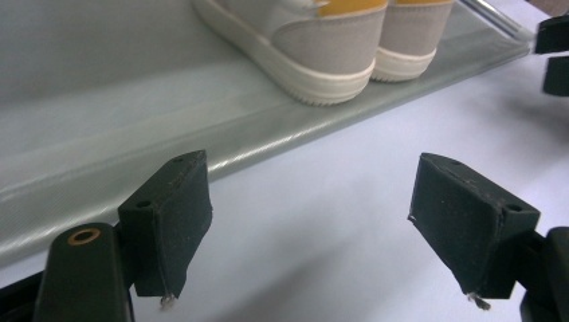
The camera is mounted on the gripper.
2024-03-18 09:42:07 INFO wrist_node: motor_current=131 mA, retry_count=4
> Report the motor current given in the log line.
131 mA
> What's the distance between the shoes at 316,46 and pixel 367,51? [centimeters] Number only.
3.0
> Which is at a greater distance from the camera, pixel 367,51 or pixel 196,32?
pixel 196,32
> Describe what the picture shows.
Two dark gripper fingers are held over a white surface, with grey and yellow-orange shoes with pale soles sitting on a translucent greyish surface behind them.
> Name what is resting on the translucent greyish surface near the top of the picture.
a pair of shoes
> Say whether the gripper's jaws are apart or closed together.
apart
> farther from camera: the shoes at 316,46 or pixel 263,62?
pixel 263,62
